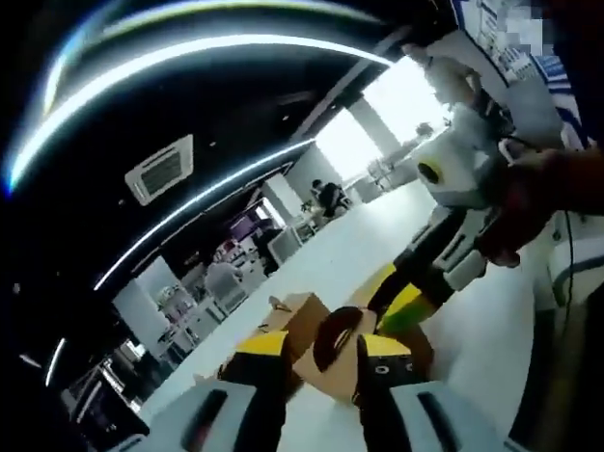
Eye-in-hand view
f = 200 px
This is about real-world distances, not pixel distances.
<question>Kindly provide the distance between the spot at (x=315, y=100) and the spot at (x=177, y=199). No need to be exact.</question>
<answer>About 329cm, straight-line.</answer>
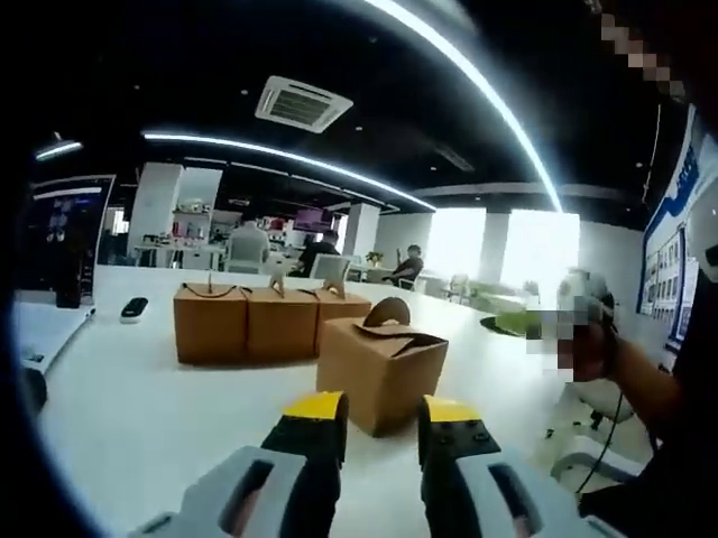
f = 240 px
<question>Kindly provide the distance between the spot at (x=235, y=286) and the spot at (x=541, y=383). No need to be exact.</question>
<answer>About 52cm, straight-line.</answer>
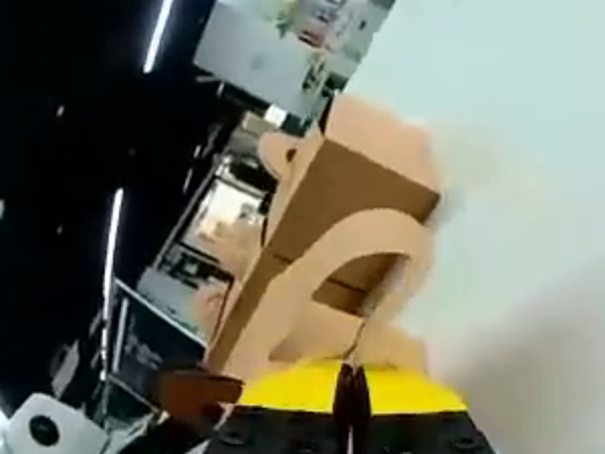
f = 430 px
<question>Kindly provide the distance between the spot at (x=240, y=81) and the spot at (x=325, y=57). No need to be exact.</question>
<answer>About 192cm, straight-line.</answer>
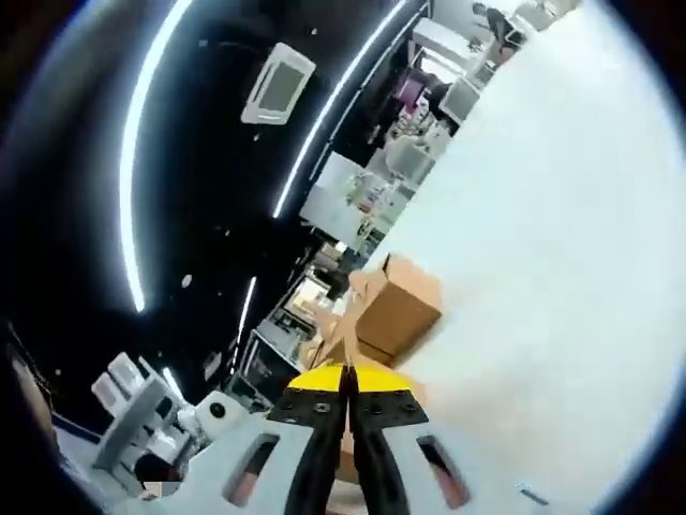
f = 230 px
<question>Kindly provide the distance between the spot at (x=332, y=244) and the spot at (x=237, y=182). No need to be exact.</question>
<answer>About 311cm, straight-line.</answer>
